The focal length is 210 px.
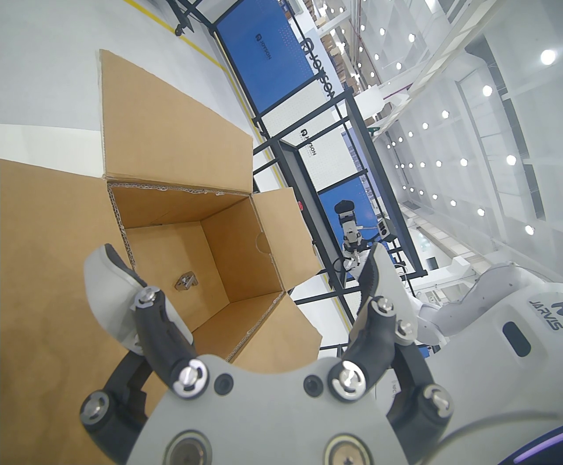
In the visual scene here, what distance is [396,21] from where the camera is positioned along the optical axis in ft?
12.231

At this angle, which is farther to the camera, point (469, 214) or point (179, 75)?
point (469, 214)

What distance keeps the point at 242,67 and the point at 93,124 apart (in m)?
2.654

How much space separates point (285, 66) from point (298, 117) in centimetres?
67.4

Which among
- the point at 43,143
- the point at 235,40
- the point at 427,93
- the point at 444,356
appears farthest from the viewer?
the point at 427,93

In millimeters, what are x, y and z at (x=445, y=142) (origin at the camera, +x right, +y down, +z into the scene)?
(3932, -2079, 4465)

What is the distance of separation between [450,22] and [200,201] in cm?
508.5

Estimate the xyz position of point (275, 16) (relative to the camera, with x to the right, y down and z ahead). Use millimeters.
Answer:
(74, -2851, 2553)

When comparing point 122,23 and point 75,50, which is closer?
point 75,50

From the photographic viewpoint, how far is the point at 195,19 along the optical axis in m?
2.587

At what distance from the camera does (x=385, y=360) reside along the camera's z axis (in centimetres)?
6.6

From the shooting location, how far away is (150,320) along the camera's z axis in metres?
0.074

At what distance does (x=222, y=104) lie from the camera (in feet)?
7.789

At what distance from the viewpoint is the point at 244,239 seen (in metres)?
0.482

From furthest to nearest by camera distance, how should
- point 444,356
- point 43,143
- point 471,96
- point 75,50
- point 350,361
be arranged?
point 471,96 → point 75,50 → point 444,356 → point 43,143 → point 350,361

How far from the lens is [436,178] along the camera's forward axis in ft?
16.917

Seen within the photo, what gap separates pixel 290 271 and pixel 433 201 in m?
6.509

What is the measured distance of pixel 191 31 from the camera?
234.4 cm

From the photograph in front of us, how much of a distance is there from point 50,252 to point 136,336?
0.344ft

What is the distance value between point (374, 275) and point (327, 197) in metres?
2.946

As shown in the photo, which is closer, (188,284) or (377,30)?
(188,284)

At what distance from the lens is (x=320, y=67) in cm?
263.4

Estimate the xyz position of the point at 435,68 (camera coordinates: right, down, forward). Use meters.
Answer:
(3.022, -3.054, 3.518)
